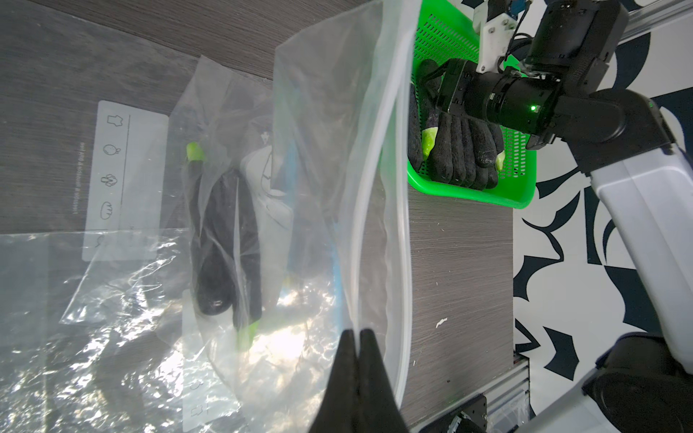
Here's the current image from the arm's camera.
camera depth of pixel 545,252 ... 61.5 cm
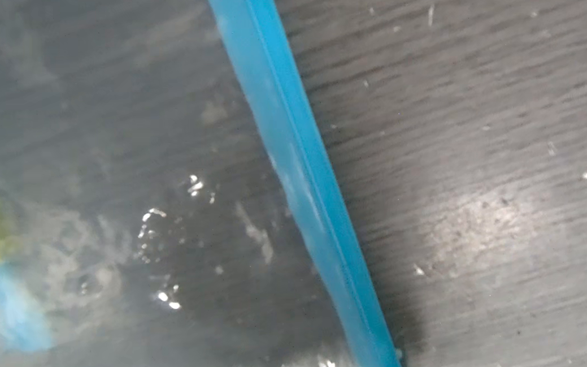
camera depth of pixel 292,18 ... 7.4 cm
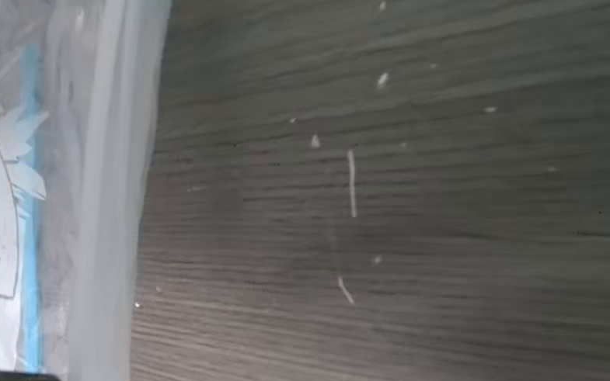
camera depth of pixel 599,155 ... 12.7 cm
